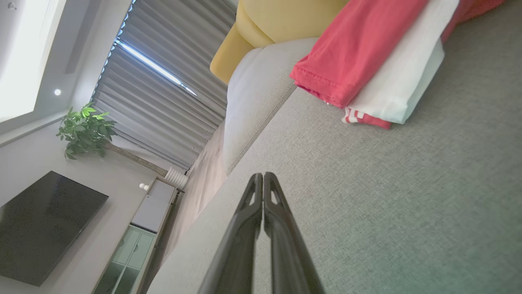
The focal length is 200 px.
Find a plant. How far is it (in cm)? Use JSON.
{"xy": [83, 130], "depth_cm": 276.5}
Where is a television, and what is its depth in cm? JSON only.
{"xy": [45, 228], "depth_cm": 188.2}
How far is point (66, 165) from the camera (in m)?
2.607
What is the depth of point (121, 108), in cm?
349.7
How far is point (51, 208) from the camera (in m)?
2.058
